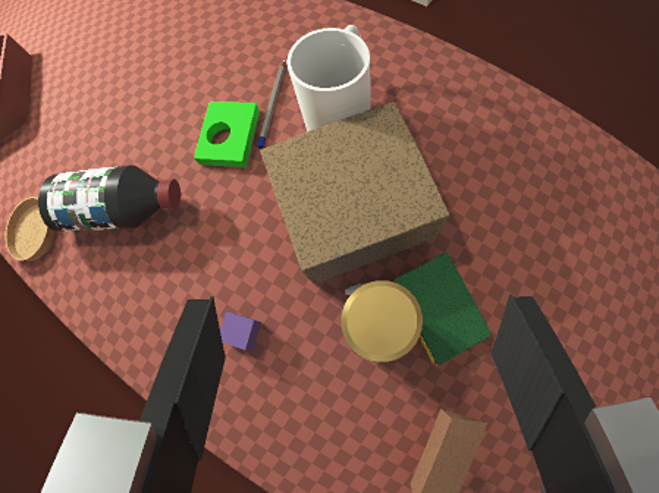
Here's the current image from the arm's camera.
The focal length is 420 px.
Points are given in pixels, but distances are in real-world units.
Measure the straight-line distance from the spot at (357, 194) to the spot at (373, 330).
128 mm.

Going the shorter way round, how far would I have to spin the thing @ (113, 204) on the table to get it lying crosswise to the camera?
1°.

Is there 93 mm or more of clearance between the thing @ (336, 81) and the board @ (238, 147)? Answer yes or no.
No.

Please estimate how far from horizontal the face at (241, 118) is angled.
0°.

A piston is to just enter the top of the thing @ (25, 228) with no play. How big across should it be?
80 mm.

